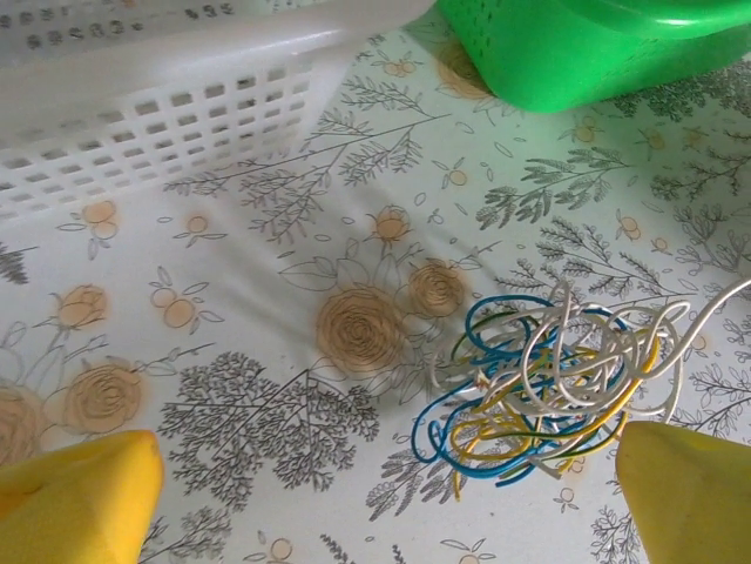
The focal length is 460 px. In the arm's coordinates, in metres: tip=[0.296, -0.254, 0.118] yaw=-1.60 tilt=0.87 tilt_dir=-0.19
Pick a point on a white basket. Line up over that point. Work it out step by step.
White basket: pixel (160, 105)
Where the gripper would land: (342, 464)
Error right in the image: about -0.066 m
Error up in the image: about 0.100 m
Image right, in the arm's axes = (cos(yaw), sin(yaw)) = (cos(-1.60), sin(-1.60)) = (-0.029, -1.000)
Image up, in the arm's axes = (-sin(yaw), cos(yaw)) = (1.000, -0.029)
Move = error right * image right + error up * image up = -0.066 * (-0.029, -1.000) + 0.100 * (1.000, -0.029) = (0.102, 0.063) m
Goal = tip + move = (0.296, -0.254) + (0.102, 0.063) = (0.398, -0.191) m
Length of the move = sqrt(0.102^2 + 0.063^2) = 0.120 m
Lined up before moving (within 0.02 m)? 0.120 >= 0.02, so no
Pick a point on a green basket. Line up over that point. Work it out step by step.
Green basket: pixel (548, 55)
Where the gripper would land: (342, 464)
Error right in the image: about 0.086 m
Error up in the image: about 0.174 m
Image right, in the arm's axes = (cos(yaw), sin(yaw)) = (cos(-1.60), sin(-1.60)) = (-0.029, -1.000)
Image up, in the arm's axes = (-sin(yaw), cos(yaw)) = (1.000, -0.029)
Move = error right * image right + error up * image up = 0.086 * (-0.029, -1.000) + 0.174 * (1.000, -0.029) = (0.172, -0.091) m
Goal = tip + move = (0.296, -0.254) + (0.172, -0.091) = (0.468, -0.345) m
Length of the move = sqrt(0.172^2 + (-0.091)^2) = 0.195 m
Lined up before moving (within 0.02 m)? 0.195 >= 0.02, so no
